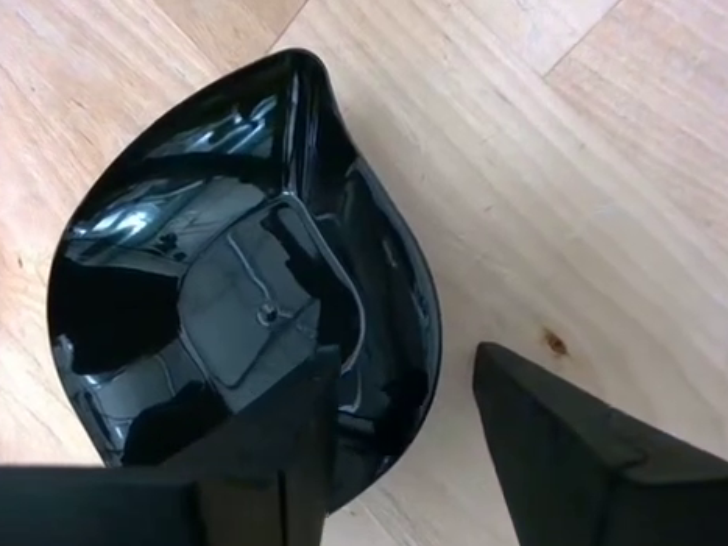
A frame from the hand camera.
Give me the depth of the glossy black teardrop-shaped mini plate seen at (229, 290). (Unit: millimeters)
101
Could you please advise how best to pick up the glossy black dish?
Grip its rim gently
How far is pixel (395, 237) to pixel (476, 203) (millimeters)?
26
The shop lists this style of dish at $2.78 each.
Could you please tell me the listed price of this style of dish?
The listed price is $2.78 each.
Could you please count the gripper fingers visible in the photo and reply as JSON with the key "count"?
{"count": 2}
Find the real distance, not the image one, between pixel (16, 184) and the glossy black teardrop-shaped mini plate seen at (229, 290). (Unit: millimeters)
97
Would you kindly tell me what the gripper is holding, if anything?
Nothing yet, it appears
